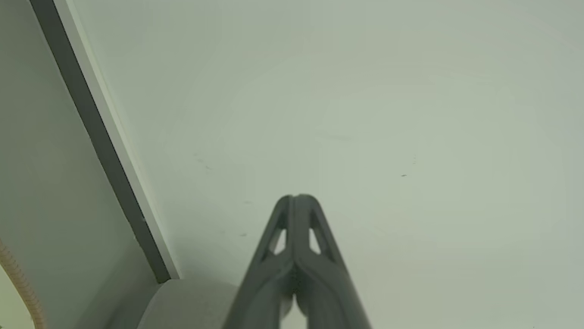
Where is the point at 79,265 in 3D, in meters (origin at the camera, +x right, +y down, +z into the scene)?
(-0.402, 0.191, 0.673)

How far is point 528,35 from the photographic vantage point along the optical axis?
1.832 feet

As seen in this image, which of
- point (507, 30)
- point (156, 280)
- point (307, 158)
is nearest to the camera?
point (507, 30)

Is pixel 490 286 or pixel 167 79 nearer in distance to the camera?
pixel 167 79

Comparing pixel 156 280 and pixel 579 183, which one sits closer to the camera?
pixel 579 183

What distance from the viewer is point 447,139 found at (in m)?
0.649

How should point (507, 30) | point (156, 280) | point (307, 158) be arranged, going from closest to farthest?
point (507, 30) → point (307, 158) → point (156, 280)

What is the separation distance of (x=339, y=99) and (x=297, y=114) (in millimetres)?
76

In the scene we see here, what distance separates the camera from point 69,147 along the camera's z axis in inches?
26.43

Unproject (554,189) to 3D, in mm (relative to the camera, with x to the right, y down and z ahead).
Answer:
(491, 45, 668)

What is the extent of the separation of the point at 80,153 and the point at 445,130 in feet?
2.226

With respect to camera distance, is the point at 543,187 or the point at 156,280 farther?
the point at 156,280

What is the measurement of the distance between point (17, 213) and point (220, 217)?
0.343 m

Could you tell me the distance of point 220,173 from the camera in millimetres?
699

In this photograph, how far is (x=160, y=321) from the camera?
0.673 meters

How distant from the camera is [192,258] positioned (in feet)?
2.638

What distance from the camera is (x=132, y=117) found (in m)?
0.650

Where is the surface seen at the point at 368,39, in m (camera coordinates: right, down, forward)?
(0.119, -0.193, 0.581)

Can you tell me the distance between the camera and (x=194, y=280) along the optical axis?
829 mm

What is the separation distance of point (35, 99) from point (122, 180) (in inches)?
7.93

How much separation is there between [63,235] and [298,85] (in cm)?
49.7

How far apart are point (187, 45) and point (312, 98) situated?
0.217 metres

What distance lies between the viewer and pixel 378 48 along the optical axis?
0.585 metres
